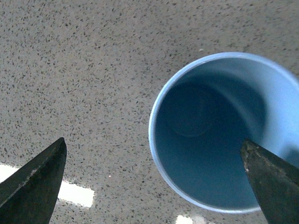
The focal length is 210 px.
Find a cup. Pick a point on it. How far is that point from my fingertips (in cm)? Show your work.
Where the fingertips would meet: at (149, 145), depth ≈ 10.2 cm
Cup: at (215, 130), depth ≈ 19.5 cm
Forward = object depth - fingertip depth = 19.5 - 10.2 = 9.3 cm
Right of the fingertips ≈ 7.0 cm
Down from the fingertips ≈ 0.6 cm
Straight-line distance = sqrt(forward^2 + right^2 + down^2) = sqrt(9.3^2 + 7.0^2 + 0.6^2) = 11.7 cm
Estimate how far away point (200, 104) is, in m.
0.203
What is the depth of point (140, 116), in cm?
21.0
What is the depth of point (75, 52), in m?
0.215
